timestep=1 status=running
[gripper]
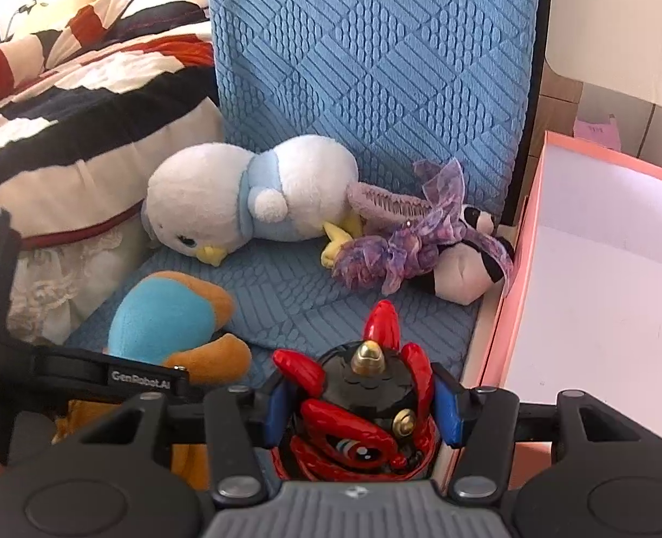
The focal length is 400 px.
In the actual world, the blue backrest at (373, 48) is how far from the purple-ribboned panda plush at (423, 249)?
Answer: Approx. 20.2cm.
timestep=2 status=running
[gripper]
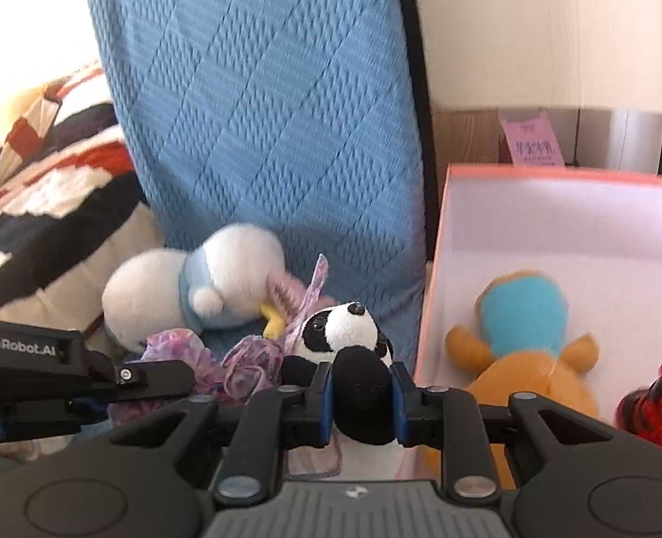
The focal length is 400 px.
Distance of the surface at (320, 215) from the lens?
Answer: Approx. 43.4cm.
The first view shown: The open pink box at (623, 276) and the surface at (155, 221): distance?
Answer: Approx. 49.9cm.
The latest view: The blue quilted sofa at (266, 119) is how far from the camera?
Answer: Approx. 39.1cm.
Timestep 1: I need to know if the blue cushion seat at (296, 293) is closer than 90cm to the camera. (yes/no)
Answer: Yes.
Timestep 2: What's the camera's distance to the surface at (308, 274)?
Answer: Approx. 46.5cm.
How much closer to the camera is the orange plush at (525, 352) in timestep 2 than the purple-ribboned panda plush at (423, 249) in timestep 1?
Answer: 7.1cm.
